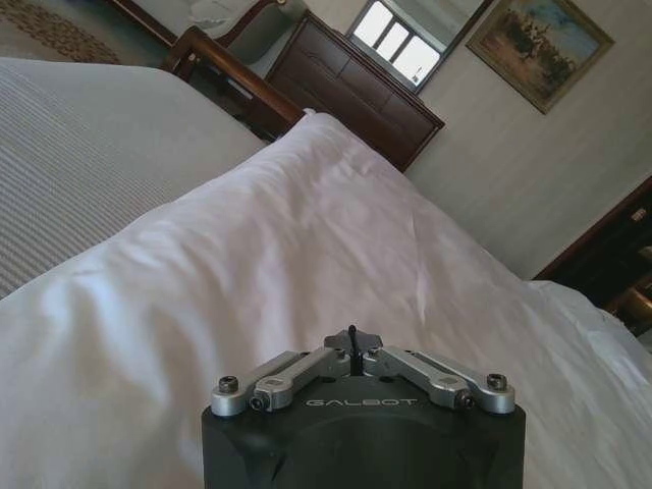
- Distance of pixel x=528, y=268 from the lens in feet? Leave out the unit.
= 11.5
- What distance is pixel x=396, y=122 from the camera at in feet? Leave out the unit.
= 9.0
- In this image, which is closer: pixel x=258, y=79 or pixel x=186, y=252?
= pixel x=186, y=252
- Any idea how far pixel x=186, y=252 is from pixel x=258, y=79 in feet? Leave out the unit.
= 3.8
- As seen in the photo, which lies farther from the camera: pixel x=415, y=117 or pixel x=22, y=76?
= pixel x=415, y=117
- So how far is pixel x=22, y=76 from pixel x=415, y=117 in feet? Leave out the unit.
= 7.8
